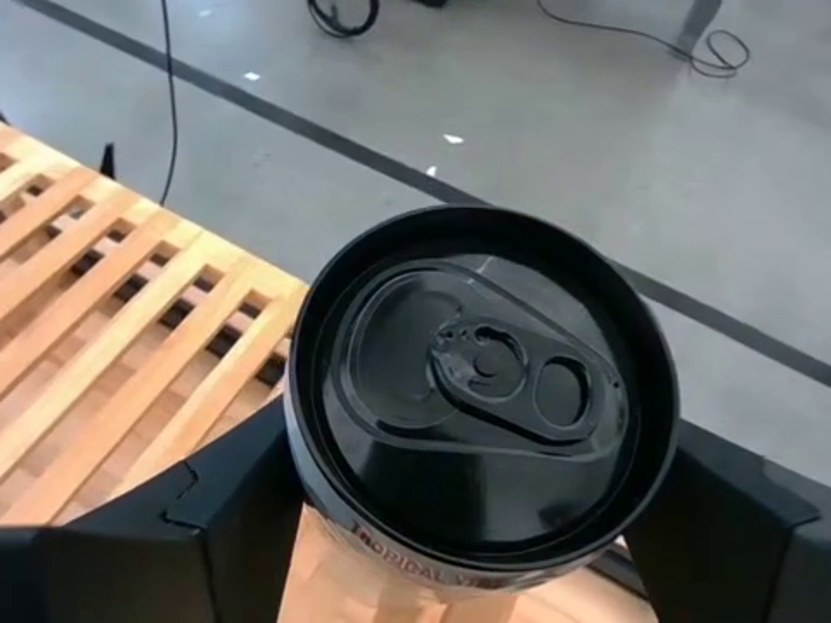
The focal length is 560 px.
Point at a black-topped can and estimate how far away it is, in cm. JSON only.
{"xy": [483, 391], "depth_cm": 7.9}
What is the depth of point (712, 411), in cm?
143.2
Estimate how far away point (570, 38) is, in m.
2.25
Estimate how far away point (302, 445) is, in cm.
7.7
